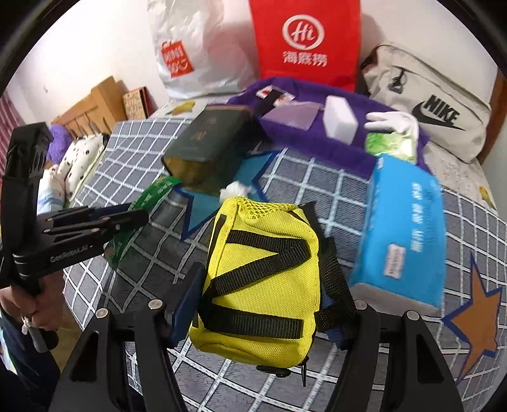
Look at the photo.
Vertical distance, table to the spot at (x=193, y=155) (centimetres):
6
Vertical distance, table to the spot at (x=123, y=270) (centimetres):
0
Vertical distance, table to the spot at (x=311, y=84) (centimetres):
3
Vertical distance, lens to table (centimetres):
19
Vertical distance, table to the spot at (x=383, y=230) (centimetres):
6
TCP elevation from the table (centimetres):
6
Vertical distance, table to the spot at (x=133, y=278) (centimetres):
0
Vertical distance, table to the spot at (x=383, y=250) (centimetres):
6
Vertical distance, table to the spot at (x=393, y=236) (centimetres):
6
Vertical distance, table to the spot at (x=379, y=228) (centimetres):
6
